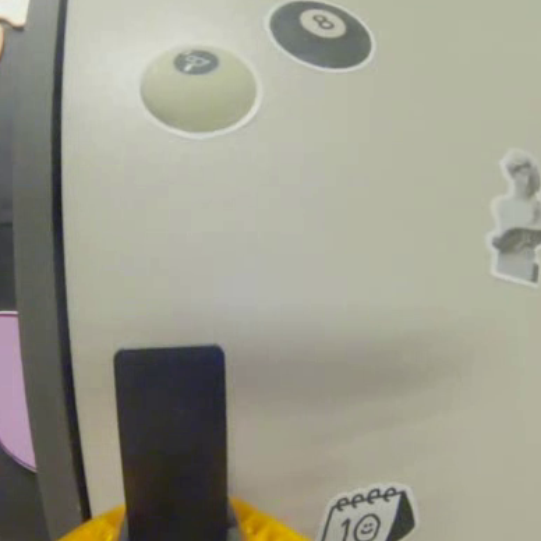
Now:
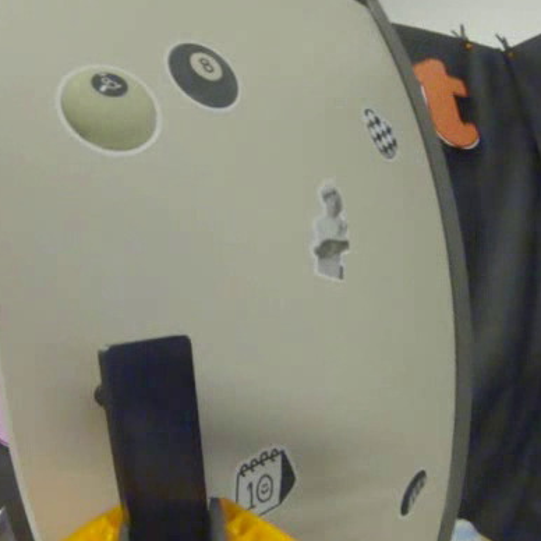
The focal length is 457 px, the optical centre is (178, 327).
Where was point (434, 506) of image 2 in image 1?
out of view
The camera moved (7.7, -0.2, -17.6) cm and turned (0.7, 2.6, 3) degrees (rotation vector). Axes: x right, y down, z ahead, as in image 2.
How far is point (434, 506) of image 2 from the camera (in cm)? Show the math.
In image 1: out of view, so can't triangulate
Depth ≈ 35.4 cm
